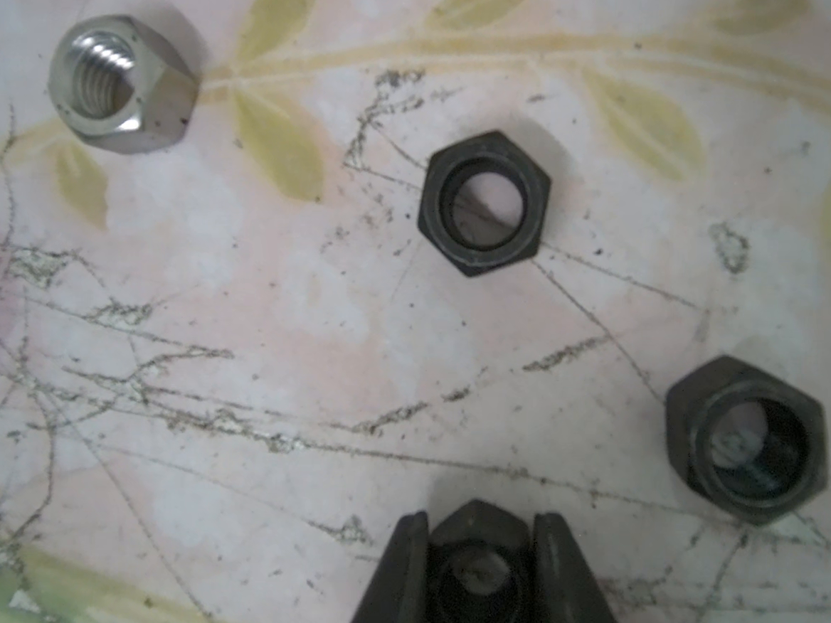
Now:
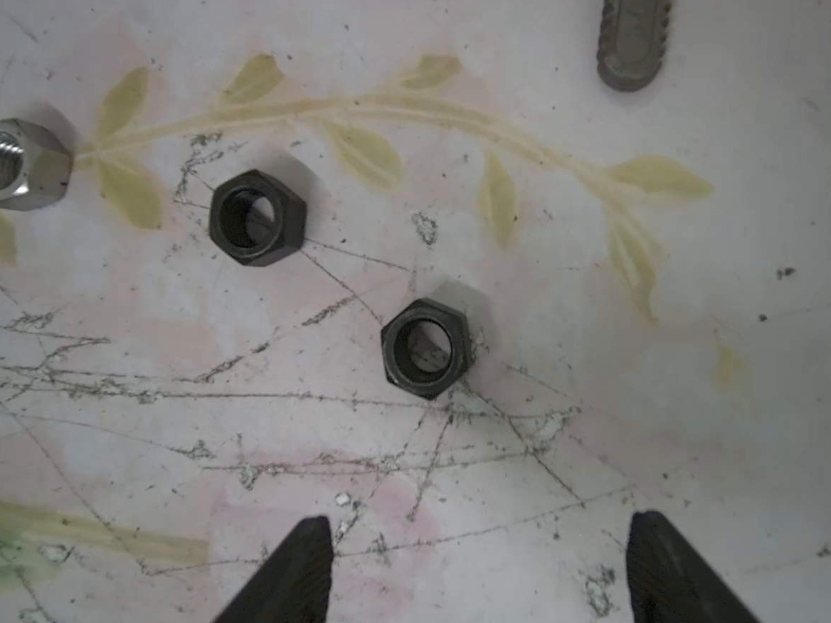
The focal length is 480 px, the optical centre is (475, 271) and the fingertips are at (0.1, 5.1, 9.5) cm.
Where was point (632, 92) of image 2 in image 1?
out of view
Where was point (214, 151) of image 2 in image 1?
[410, 97]
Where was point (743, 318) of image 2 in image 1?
out of view
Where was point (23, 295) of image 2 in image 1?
[112, 274]
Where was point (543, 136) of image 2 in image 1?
out of view
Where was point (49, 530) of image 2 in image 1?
[125, 611]
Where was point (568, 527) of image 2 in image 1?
out of view
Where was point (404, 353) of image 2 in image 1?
[705, 440]
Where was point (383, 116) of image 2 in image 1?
[679, 70]
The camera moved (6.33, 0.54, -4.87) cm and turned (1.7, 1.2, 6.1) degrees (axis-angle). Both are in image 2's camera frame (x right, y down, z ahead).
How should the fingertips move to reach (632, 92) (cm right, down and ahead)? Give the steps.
In image 1: out of view, so can't triangulate
Depth by eye ≈ 13.9 cm
Right of the camera ≈ 4.6 cm
Down from the camera ≈ -4.9 cm
From the fingertips = (right, down, depth) - fingertips = (4.6, -4.9, 13.9) - (0.1, 5.1, 9.5) = (4.5, -10.0, 4.4) cm
Would closing now pinch that exact spot? no
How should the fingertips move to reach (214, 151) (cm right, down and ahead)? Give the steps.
In image 1: (410, 97)
Lens distortion: small
Corrected for the turn = (410, 97) rotated by (-1.7, -1.2, -6.1) degrees = (383, 121)
Parallax in x = 383 - 214 = 169 px
Pixels from centre = 383 - 475 = -92 px
Depth = (focal length * move right - pixels from centre * move ahead) / parallax = (480 * 6.33 - (-92) * (-4.87)) / 169 = (3038.4 - 448.04) / 169 = 2590.36 / 169 = 15.3 cm
Right of the camera ≈ -8.3 cm
Down from the camera ≈ -3.6 cm
From the fingertips = (right, down, depth) - fingertips = (-8.3, -3.6, 15.3) - (0.1, 5.1, 9.5) = (-8.4, -8.7, 5.8) cm
Would closing now pinch that exact spot? no
